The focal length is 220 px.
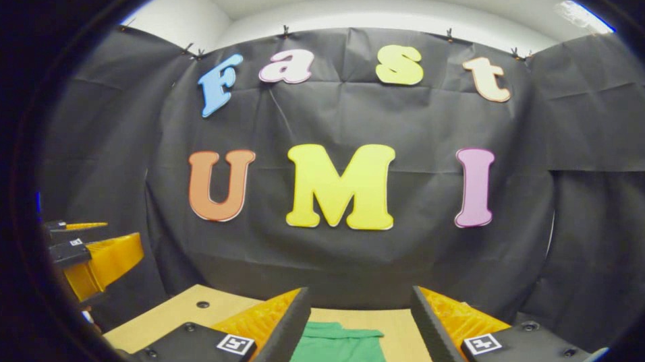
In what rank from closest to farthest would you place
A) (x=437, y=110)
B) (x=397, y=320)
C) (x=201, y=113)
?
(x=397, y=320), (x=437, y=110), (x=201, y=113)

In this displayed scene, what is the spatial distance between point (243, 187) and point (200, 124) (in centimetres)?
38.7

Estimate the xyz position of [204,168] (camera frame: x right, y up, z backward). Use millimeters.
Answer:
(-472, 66, -757)

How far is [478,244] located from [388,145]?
1.638ft

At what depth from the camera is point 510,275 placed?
513mm

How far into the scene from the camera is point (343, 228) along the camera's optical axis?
67.0cm

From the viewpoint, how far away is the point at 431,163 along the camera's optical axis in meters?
0.63

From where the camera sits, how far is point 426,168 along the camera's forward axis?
0.63 metres

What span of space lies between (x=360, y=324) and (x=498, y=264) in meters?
0.56

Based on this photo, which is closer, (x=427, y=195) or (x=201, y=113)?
(x=427, y=195)

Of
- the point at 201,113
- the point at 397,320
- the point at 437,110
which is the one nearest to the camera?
the point at 397,320

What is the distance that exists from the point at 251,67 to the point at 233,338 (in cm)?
98.4

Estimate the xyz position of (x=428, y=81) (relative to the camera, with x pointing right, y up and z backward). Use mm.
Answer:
(381, 447, -666)

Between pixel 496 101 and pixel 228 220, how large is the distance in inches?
45.69

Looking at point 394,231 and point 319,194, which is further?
point 319,194

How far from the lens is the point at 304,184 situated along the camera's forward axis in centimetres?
70.7

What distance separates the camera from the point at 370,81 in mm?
705

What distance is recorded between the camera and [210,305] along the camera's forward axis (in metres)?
0.60

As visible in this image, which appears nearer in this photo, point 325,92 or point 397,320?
point 397,320

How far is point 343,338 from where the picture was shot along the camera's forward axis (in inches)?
18.22

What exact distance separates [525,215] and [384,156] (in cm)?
61.0

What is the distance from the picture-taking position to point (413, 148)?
2.133 feet

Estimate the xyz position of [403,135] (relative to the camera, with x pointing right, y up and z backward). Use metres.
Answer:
(0.260, 0.177, -0.663)
